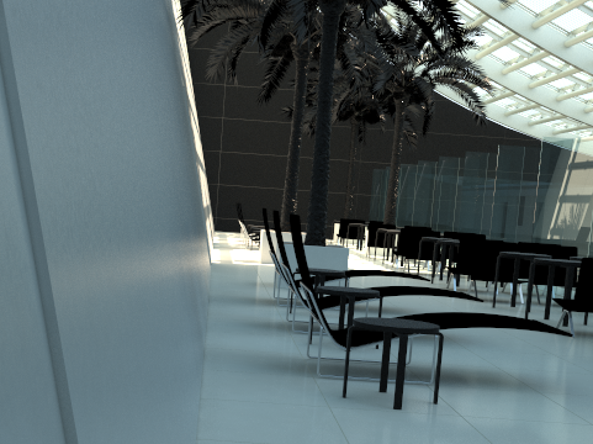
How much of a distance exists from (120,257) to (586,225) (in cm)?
1556

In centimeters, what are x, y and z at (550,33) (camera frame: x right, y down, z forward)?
(643, -473, 2856)

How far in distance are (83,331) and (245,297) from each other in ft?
38.4

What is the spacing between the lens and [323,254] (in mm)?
15668

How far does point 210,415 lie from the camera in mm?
6049

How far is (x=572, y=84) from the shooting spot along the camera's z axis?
33698mm

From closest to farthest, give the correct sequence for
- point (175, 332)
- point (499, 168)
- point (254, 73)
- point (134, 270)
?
point (134, 270)
point (175, 332)
point (499, 168)
point (254, 73)

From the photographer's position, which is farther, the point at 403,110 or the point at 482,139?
the point at 482,139

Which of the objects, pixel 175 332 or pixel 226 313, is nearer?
pixel 175 332

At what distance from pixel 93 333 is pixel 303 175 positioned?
127 feet

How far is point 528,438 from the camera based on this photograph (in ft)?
20.1

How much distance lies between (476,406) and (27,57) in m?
5.63

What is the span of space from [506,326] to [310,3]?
8935 mm

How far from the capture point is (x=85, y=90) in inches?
108

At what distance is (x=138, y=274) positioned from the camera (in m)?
3.47

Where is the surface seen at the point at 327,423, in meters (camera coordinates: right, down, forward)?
(0.18, 1.15, 6.08)

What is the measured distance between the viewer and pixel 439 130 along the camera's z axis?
135ft

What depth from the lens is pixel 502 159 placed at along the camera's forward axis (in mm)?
21570

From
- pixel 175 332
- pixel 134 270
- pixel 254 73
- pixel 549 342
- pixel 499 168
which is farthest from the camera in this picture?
pixel 254 73

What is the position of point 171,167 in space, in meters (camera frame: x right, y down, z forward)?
(-0.90, -0.39, 7.77)

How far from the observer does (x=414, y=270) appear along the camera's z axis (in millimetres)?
23153

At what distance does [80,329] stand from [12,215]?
427 mm

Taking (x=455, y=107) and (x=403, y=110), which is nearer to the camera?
(x=403, y=110)
